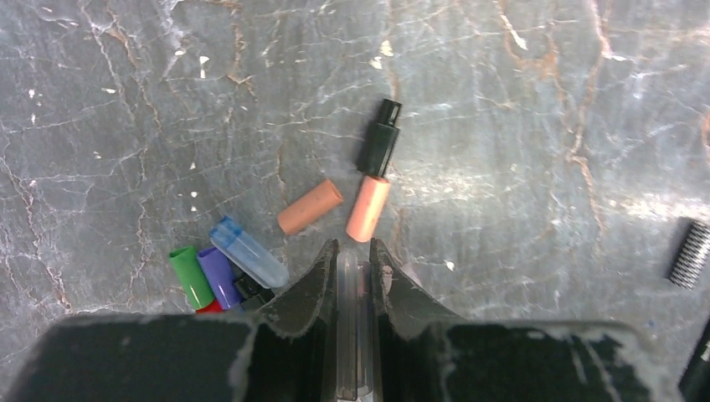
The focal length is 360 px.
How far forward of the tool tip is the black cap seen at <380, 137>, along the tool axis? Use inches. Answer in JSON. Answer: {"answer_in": 1.6}
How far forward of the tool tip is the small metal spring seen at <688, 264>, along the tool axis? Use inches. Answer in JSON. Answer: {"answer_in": 0.5}
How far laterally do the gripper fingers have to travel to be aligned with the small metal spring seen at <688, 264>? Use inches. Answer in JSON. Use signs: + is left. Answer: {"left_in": -6.9}
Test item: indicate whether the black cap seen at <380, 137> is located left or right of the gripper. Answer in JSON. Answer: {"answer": "right"}
